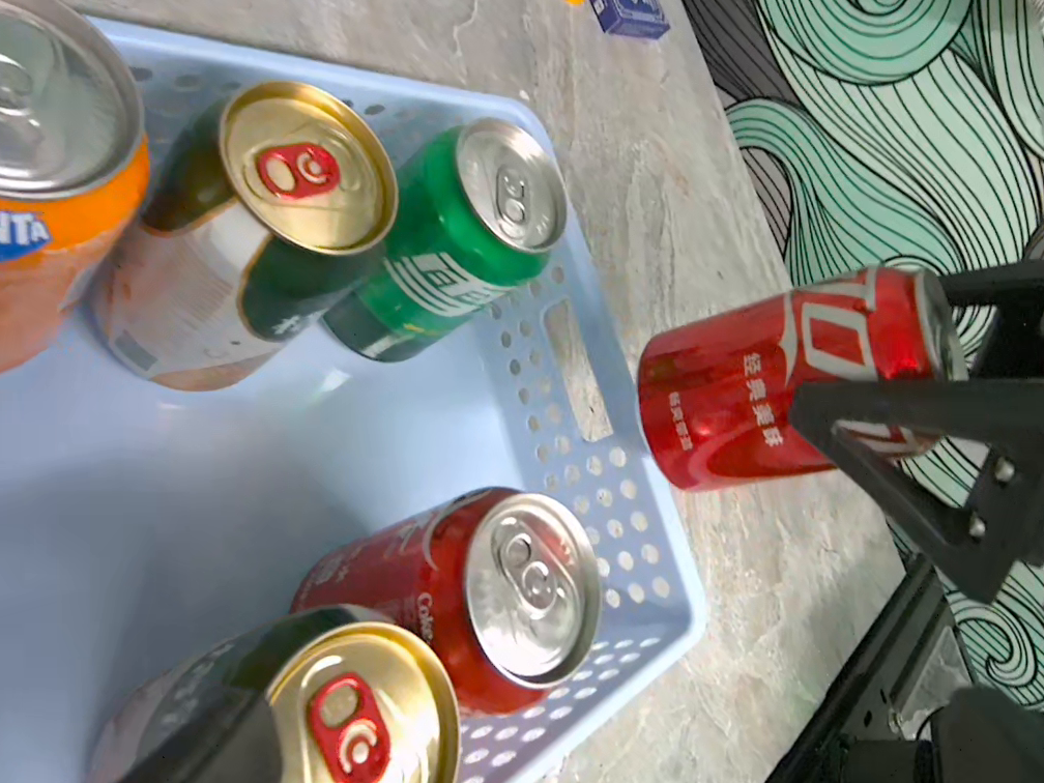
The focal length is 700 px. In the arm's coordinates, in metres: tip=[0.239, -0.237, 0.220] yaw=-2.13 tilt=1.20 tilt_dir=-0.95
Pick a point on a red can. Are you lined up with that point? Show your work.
Red can: pixel (765, 384)
Going straight down, the gripper lands at: (304, 755)
Offset right in the picture ~ 0.119 m
Offset up in the picture ~ 0.111 m
Picture right, in the arm's axes = (cos(yaw), sin(yaw)) = (cos(-2.13), sin(-2.13)) = (-0.531, -0.848)
Picture up, in the arm's axes = (-sin(yaw), cos(yaw)) = (0.848, -0.531)
Move = offset right * picture right + offset up * picture up = 0.119 * (-0.531, -0.848) + 0.111 * (0.848, -0.531) = (0.031, -0.160) m
New position = tip + move = (0.239, -0.237) + (0.031, -0.160) = (0.270, -0.397) m
Length of the move = sqrt(0.031**2 + (-0.160)**2) = 0.163 m
Lined up (within 0.02 m)? 0.163 >= 0.02, so no
